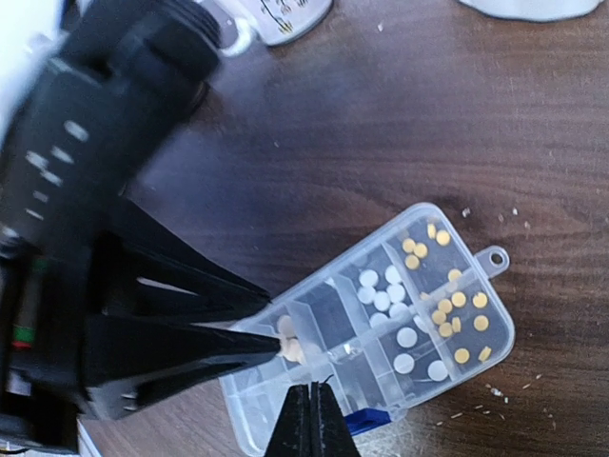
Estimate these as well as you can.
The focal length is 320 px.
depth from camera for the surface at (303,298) 15 cm
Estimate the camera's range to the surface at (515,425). 9 cm
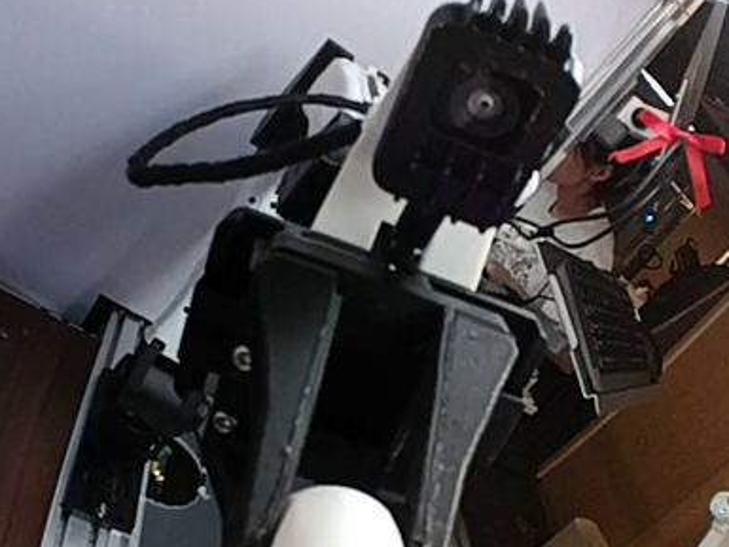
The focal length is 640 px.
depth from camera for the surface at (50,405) 58 cm
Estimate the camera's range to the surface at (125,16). 59 cm
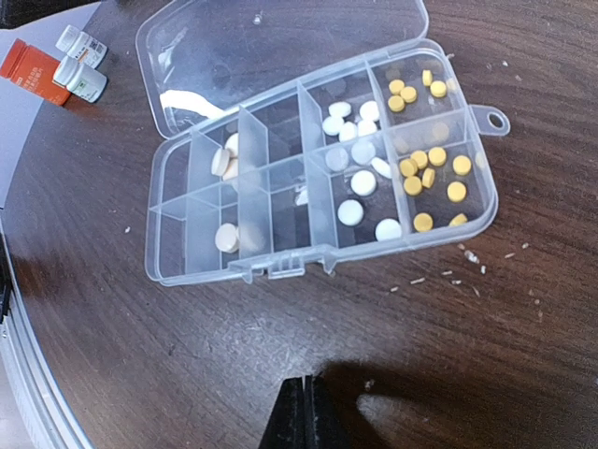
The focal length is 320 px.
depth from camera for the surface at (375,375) 9 cm
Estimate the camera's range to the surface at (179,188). 15 cm
